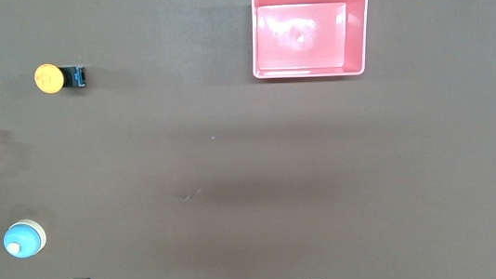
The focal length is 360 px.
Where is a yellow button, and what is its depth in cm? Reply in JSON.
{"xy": [48, 74], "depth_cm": 48.0}
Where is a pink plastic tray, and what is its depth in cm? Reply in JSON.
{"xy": [308, 30], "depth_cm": 51.9}
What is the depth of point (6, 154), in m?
0.591
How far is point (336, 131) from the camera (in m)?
0.554
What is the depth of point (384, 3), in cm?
50.6
